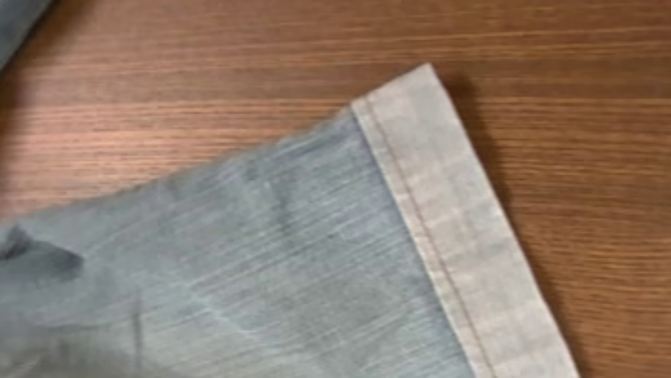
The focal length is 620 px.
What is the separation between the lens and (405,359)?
9.07 inches

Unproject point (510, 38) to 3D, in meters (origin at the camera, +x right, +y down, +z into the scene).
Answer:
(0.067, -0.057, 0.233)

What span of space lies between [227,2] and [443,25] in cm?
9.7

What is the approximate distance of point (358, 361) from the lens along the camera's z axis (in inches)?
9.31

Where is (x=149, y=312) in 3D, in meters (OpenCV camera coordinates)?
(-0.079, 0.053, 0.270)

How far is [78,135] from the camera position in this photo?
0.966ft

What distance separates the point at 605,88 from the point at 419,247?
0.297 feet

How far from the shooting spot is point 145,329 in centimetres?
27.0

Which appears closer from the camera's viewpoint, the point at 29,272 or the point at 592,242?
the point at 592,242

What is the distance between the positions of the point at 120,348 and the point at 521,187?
0.182m

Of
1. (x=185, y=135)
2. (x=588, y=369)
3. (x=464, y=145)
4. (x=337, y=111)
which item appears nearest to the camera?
(x=588, y=369)

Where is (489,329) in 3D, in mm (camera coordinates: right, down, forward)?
(57, 52, 221)

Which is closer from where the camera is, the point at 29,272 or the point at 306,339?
the point at 306,339

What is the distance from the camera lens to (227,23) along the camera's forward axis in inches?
10.86

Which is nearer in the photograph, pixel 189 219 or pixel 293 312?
pixel 293 312

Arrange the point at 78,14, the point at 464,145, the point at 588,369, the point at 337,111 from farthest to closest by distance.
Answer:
the point at 78,14 → the point at 337,111 → the point at 464,145 → the point at 588,369

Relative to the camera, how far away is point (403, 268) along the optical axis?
235mm

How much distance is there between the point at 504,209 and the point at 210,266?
12.4 centimetres

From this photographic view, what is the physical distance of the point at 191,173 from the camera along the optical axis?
0.892 feet

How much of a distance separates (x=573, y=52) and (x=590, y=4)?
19 millimetres

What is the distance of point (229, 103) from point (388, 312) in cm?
11.2

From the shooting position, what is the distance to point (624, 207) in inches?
8.31

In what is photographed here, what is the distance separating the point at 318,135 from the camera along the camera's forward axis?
0.834 feet
